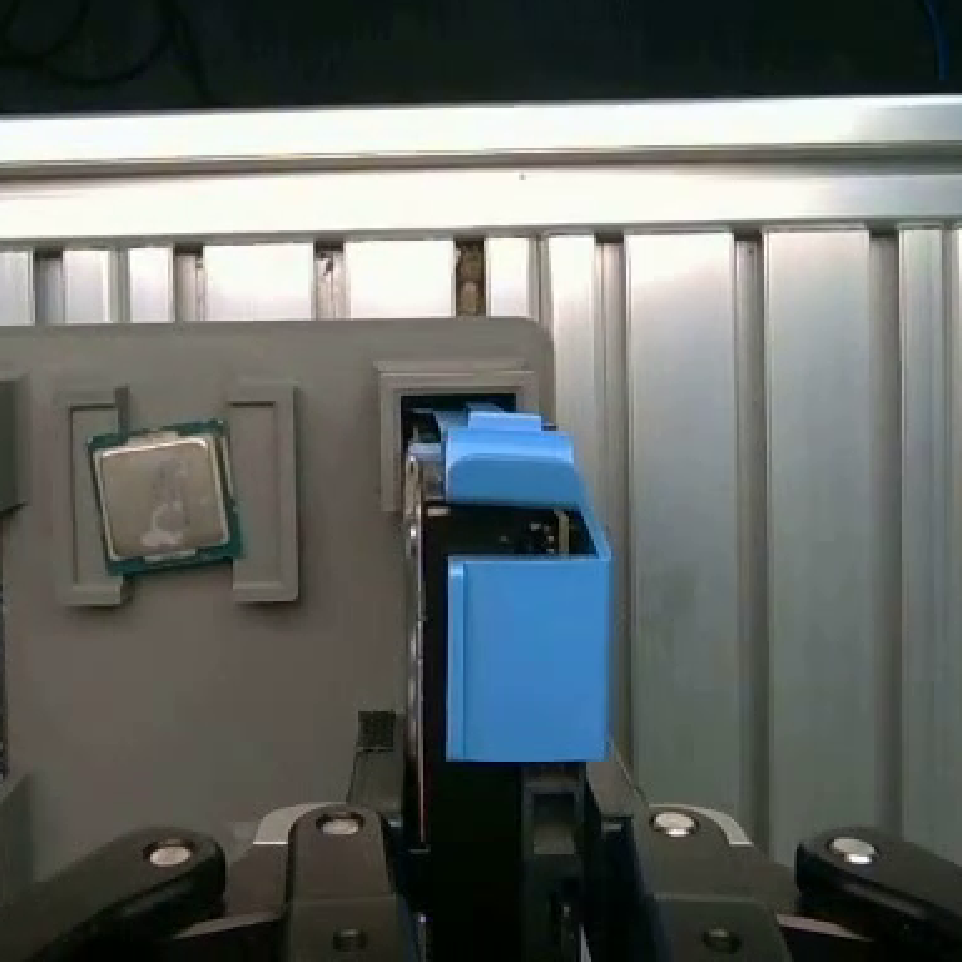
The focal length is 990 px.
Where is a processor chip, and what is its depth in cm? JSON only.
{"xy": [164, 484], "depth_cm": 26.1}
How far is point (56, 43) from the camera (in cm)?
109.2
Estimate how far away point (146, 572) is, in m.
0.273
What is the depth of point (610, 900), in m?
0.112
